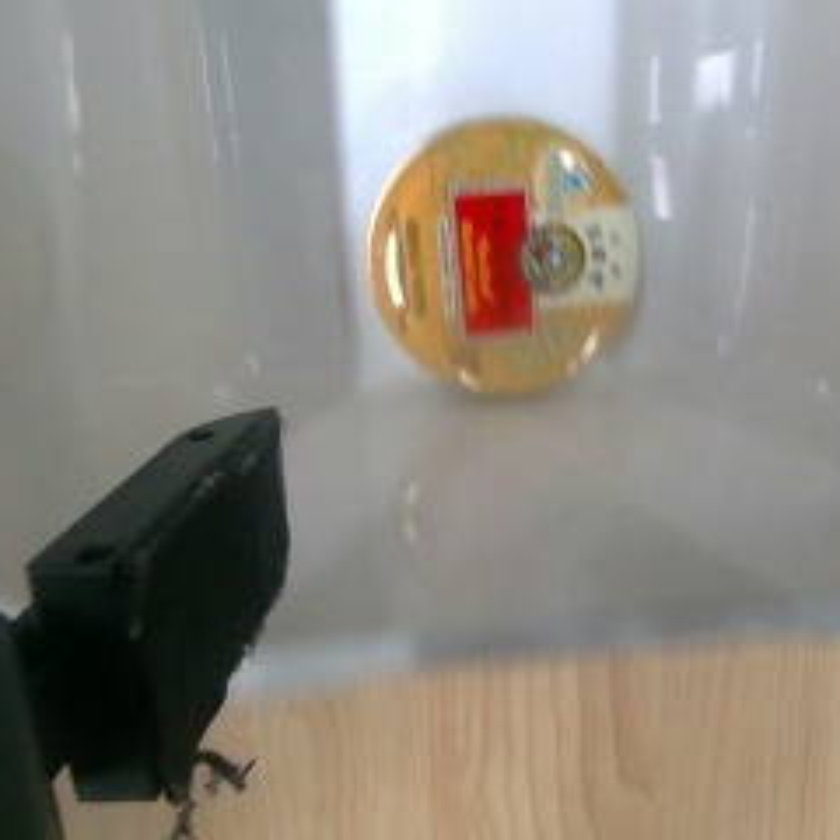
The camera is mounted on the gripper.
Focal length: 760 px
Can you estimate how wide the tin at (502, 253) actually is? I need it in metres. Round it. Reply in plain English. The real-world width of the tin at (502, 253) is close to 0.07 metres.
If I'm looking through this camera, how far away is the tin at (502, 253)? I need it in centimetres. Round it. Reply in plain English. From where the picture was taken, the tin at (502, 253) is about 20 centimetres away.
